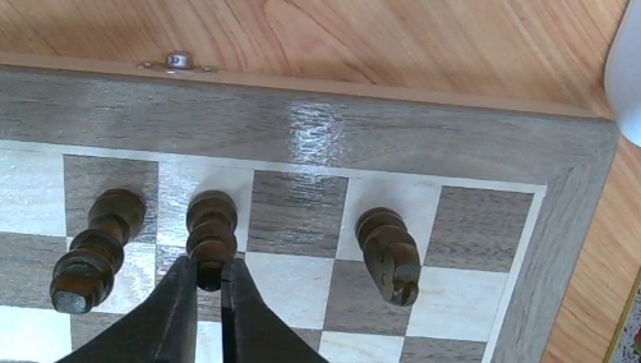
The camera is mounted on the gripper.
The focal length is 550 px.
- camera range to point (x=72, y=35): 18 cm.
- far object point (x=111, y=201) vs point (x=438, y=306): Point (x=438, y=306).
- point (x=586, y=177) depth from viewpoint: 19 cm.
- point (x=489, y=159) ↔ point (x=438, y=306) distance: 6 cm.
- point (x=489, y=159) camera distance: 18 cm.
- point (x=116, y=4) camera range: 17 cm.
